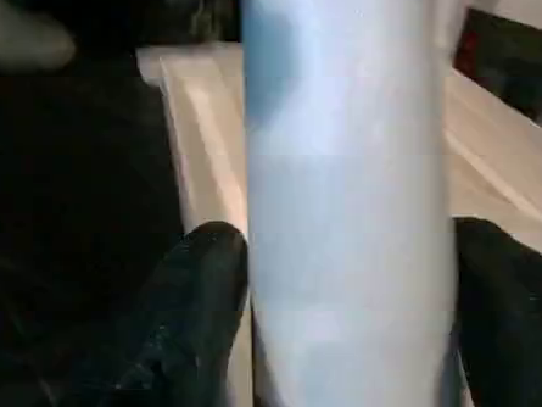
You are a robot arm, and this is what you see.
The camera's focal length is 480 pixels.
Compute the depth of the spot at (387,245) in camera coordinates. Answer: 3.0 inches
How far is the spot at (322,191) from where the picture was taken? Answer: 3.1 inches
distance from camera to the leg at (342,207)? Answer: 3.1 inches
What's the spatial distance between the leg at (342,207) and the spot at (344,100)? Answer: 0.7 inches
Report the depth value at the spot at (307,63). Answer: 3.2 inches
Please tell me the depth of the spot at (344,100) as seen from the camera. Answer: 3.2 inches
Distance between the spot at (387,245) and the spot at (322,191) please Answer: 0.5 inches
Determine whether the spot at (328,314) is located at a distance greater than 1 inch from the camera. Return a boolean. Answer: true
